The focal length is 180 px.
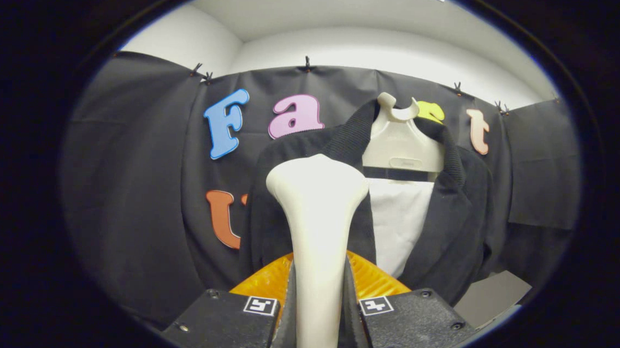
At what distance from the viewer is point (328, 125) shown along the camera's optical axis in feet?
2.180

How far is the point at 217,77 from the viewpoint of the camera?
0.800 metres

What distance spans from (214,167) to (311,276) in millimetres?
759

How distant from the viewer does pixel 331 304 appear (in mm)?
84

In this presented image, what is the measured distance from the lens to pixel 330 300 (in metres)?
0.085

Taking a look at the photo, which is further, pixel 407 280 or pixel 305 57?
pixel 305 57

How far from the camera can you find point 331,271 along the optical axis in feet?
0.324

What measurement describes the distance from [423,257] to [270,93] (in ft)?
2.776

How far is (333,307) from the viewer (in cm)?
8.3

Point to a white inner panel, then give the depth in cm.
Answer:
(400,218), 18.8 cm

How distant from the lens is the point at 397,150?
217 millimetres

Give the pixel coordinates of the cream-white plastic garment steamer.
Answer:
(318, 240)

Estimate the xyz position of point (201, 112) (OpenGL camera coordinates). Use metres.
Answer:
(-0.576, 0.386, -0.766)

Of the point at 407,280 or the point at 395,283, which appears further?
the point at 407,280

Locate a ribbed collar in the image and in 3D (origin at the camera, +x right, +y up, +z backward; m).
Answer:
(452, 163), at (0.189, 0.021, -0.183)

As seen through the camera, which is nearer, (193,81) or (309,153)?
(309,153)

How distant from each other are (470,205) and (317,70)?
0.844 m

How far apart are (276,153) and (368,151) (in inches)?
4.73

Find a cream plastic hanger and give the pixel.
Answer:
(402, 142)

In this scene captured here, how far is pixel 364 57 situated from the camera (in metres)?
0.694

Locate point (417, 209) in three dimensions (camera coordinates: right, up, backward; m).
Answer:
(0.131, -0.048, -0.187)
